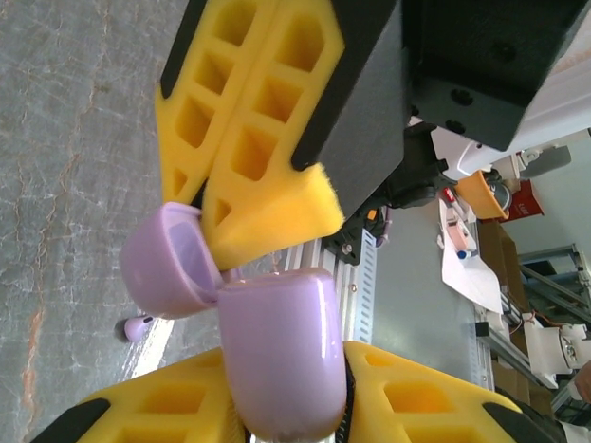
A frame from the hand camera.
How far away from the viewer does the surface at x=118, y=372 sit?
The depth is 24.8cm.
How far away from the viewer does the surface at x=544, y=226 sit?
The depth is 317.7cm.
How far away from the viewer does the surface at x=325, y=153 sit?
The depth is 7.4cm.
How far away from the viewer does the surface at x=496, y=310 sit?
The depth is 78.9cm.
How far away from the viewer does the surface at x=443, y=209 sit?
The depth is 80.7cm.
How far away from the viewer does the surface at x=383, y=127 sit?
The depth is 9.1cm.
